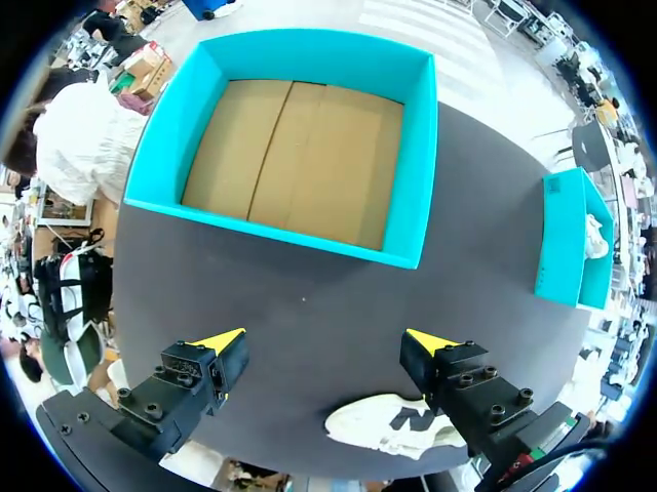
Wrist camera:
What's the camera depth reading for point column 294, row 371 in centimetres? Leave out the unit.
33.9

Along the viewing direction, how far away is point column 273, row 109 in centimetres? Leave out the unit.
31.5

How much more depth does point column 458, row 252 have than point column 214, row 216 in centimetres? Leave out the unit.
13.5

